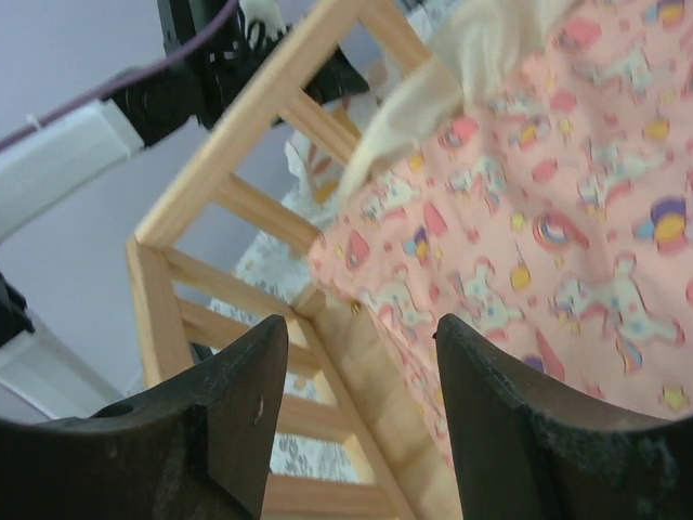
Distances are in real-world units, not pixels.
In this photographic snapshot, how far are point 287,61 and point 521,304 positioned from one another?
0.750 ft

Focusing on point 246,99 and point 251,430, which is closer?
point 251,430

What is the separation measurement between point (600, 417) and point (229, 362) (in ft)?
0.23

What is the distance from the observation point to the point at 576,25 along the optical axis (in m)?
0.35

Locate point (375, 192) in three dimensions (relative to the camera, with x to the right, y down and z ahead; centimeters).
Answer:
(2.4, -5.5, 38.5)

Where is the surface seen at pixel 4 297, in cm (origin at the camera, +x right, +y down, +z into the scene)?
(-30.1, 3.3, 42.0)

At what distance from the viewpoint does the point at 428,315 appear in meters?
0.34

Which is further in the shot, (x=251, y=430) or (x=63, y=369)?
(x=63, y=369)

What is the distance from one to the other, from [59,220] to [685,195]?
0.76m

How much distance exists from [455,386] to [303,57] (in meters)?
0.28

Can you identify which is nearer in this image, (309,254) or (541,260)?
(541,260)

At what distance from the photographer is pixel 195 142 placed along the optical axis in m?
0.75

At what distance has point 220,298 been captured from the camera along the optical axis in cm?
41.7

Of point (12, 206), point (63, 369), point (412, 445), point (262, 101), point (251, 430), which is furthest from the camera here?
point (63, 369)

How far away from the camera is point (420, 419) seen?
0.38 m

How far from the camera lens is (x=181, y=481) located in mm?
66

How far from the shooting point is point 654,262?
0.22m

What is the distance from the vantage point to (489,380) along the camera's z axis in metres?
0.09

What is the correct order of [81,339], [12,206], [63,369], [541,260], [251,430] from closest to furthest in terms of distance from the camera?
[251,430] < [541,260] < [12,206] < [63,369] < [81,339]

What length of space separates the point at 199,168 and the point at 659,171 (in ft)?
0.98

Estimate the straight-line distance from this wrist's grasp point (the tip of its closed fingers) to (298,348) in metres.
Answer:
0.29

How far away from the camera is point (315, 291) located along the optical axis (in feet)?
1.57

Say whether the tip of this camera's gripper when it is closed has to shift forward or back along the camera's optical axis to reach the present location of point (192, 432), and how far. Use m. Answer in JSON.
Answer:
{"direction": "back", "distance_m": 0.079}

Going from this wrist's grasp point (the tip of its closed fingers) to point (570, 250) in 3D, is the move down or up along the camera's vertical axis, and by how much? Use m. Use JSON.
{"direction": "up", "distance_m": 0.025}

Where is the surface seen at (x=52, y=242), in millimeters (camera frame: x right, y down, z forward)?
(-438, -26, 710)

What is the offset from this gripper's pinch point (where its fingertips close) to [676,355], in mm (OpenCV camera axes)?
(142, 23, 52)

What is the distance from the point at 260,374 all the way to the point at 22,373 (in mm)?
447
